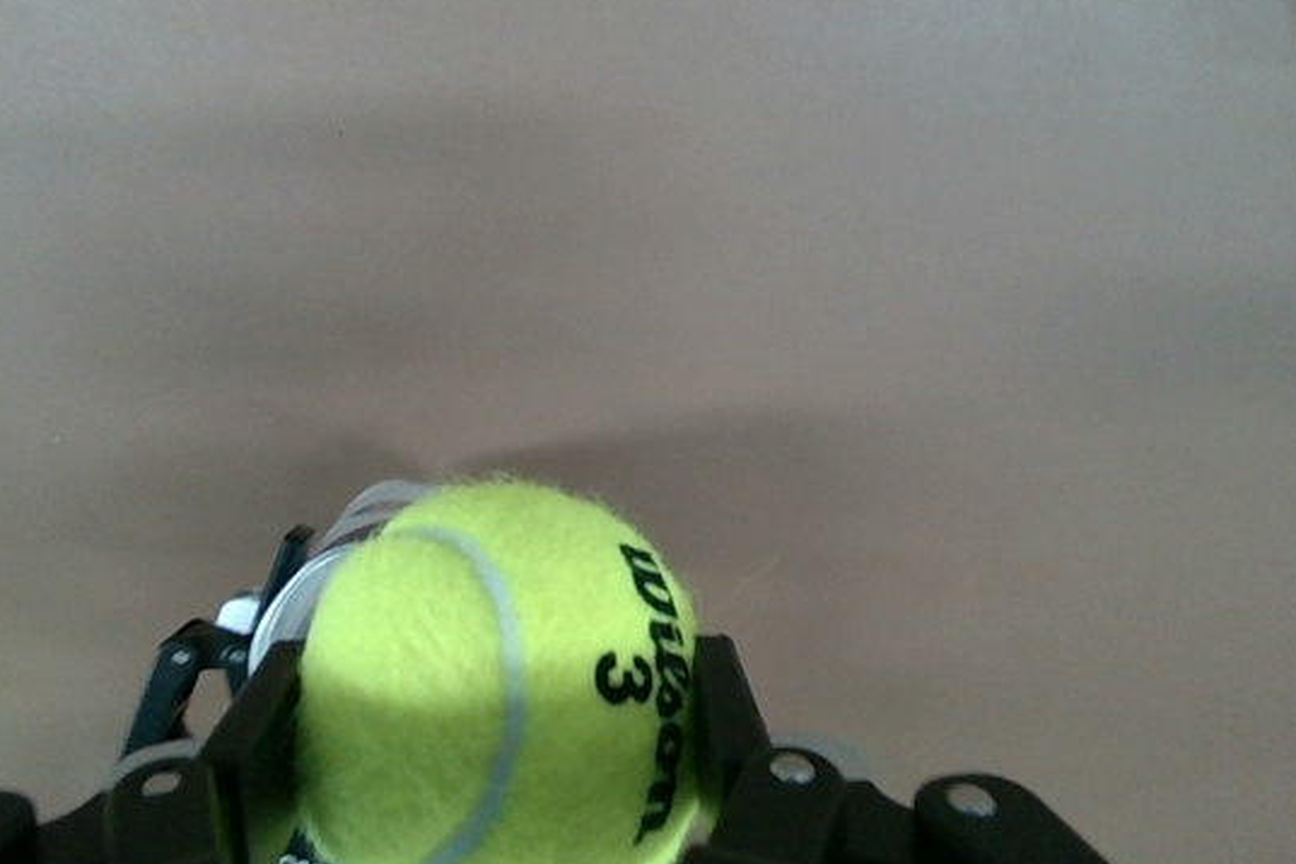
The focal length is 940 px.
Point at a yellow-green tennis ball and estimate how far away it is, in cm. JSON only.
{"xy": [495, 662], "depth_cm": 12.1}
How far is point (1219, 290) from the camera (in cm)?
45.7
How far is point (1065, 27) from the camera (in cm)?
42.9
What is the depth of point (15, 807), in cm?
10.6
